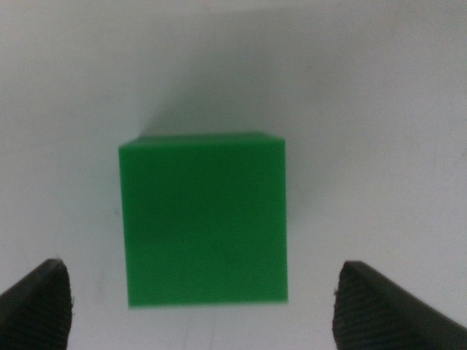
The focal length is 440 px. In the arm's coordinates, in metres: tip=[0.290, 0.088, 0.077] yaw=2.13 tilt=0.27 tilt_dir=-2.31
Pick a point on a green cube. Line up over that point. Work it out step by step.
Green cube: at (202, 223)
Spot straight below the gripper: (204, 268)
Offset right in the picture ≈ 0.000 m
Offset up in the picture ≈ 0.014 m
Picture right, in the arm's axes = (cos(yaw), sin(yaw)) = (cos(2.13), sin(2.13)) = (-0.531, 0.848)
Picture up, in the arm's axes = (-sin(yaw), cos(yaw)) = (-0.848, -0.531)
Move = offset right * picture right + offset up * picture up = 0.000 * (-0.531, 0.848) + 0.014 * (-0.848, -0.531) = (-0.012, -0.007) m
New position = tip + move = (0.290, 0.088) + (-0.012, -0.007) = (0.278, 0.081) m
Length of the move = sqrt((-0.012)^2 + (-0.007)^2) = 0.014 m
Lined up before the move (within 0.02 m)? 0.014 < 0.02, so yes
